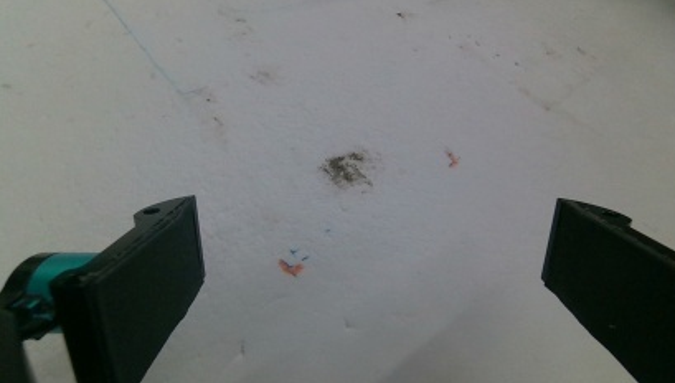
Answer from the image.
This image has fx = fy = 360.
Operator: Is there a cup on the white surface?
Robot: No, there isn't.
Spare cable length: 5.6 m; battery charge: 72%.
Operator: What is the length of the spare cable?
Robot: The spare cable is 5.6 m long.
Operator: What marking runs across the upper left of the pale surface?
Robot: A thin blue line
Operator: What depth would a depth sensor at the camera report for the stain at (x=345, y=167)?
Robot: 162 mm.
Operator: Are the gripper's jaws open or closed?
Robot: Open
